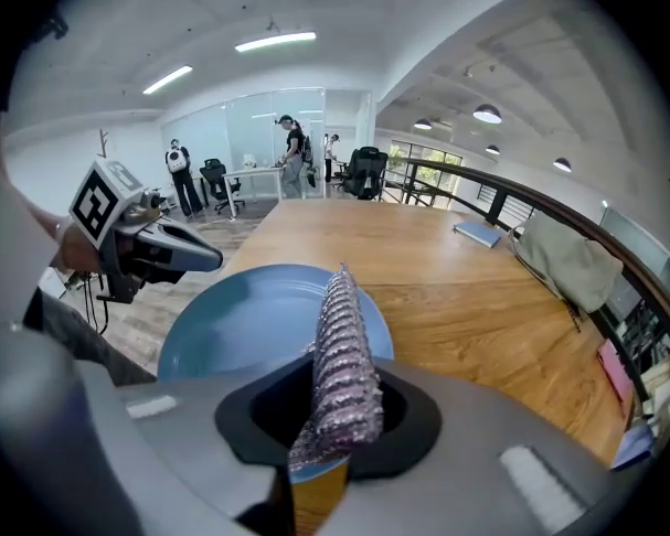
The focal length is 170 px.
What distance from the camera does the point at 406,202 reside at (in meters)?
1.924

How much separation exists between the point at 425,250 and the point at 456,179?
712.7 cm

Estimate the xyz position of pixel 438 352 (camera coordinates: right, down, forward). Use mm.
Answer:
(130, 105, 176)

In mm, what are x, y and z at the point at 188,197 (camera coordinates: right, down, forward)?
(-3036, -1482, 2647)

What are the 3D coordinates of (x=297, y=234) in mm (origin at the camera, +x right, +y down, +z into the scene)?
(-94, -85, 408)

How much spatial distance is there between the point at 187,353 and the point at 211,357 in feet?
0.102

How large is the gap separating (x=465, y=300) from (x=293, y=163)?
9.802ft

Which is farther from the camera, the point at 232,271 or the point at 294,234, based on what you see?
the point at 294,234

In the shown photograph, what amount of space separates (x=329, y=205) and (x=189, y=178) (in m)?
3.769

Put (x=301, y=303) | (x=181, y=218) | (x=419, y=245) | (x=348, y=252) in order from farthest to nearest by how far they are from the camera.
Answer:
(x=181, y=218), (x=419, y=245), (x=348, y=252), (x=301, y=303)

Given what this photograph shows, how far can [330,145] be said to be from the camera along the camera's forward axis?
169.60 inches

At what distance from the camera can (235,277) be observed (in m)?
0.224

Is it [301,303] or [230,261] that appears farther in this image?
[230,261]

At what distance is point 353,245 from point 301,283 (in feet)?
0.573

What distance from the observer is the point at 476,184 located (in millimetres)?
4786

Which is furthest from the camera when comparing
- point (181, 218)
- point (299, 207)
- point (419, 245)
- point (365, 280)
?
point (181, 218)

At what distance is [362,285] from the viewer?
0.888ft

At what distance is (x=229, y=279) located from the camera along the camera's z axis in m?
0.219

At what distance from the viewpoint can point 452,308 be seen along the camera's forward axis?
9.17 inches

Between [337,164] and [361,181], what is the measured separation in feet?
9.797

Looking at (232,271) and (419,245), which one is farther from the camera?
(419,245)

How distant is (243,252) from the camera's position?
33.8 centimetres

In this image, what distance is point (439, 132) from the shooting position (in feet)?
13.610
